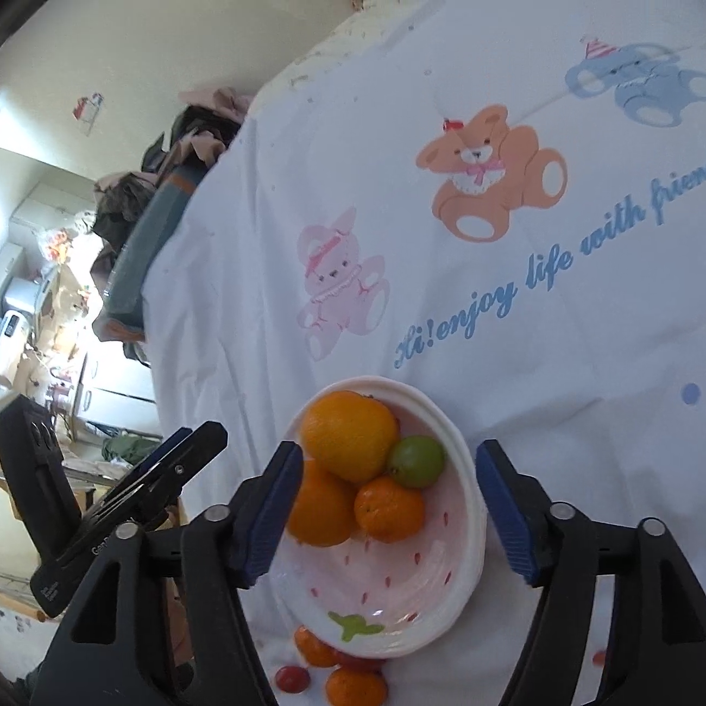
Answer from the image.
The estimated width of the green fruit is 32 mm.
